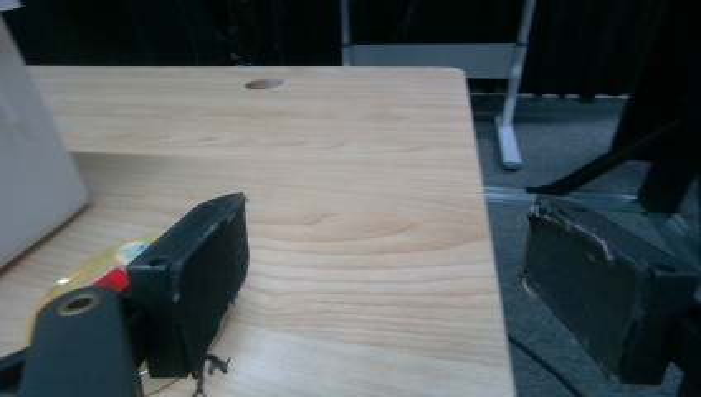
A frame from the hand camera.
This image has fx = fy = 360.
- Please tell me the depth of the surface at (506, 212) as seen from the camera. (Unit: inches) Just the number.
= 48.3
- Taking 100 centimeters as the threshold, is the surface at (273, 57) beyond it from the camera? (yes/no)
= Yes
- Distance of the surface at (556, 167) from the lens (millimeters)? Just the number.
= 1435
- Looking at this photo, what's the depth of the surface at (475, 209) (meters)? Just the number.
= 0.215
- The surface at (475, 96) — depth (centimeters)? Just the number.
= 206.4
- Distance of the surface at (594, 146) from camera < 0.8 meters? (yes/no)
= No
